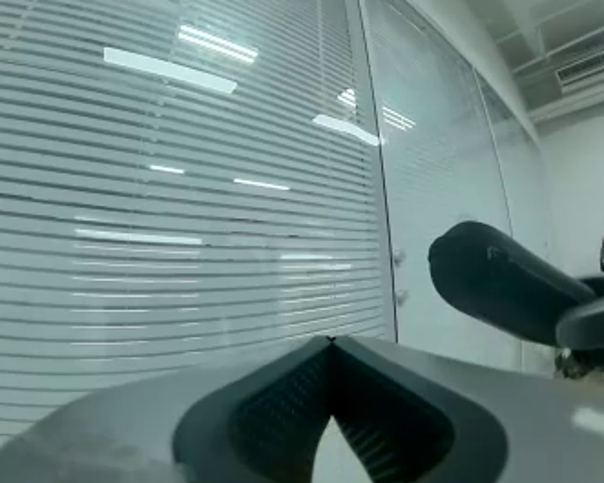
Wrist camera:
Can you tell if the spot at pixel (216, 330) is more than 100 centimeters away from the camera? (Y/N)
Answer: N.
